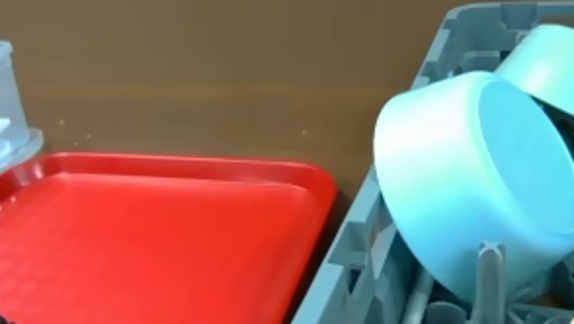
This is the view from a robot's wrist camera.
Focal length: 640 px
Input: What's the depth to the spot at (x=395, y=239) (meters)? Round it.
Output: roughly 0.31 m
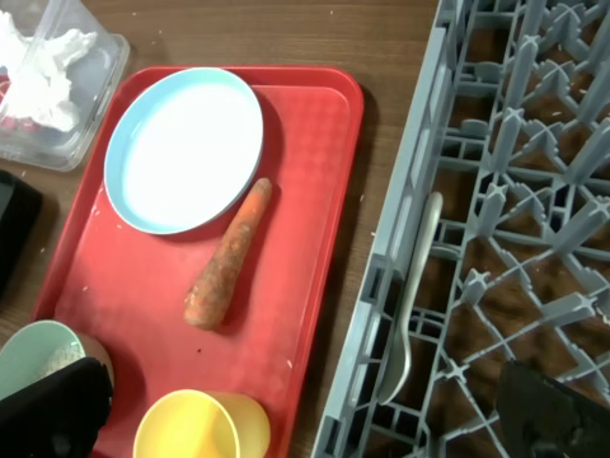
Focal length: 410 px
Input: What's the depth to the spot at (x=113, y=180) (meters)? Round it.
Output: roughly 0.44 m
